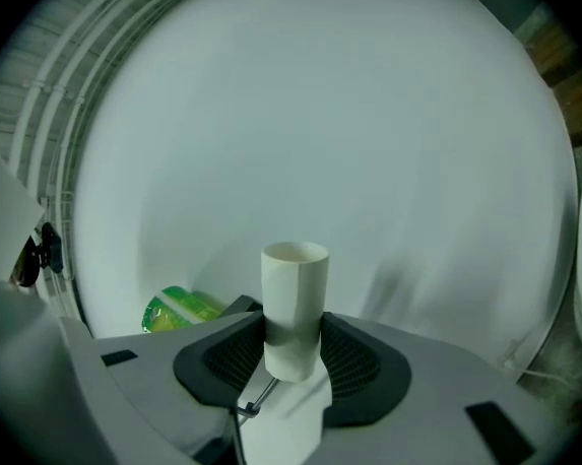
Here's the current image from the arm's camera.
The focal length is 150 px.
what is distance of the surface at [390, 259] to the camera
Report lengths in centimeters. 15.8 cm
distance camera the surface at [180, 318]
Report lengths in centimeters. 15.1 cm
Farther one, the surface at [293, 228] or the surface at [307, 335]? The surface at [293, 228]
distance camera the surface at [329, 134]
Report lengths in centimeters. 15.3 cm
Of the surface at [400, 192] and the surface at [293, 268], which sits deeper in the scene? The surface at [400, 192]
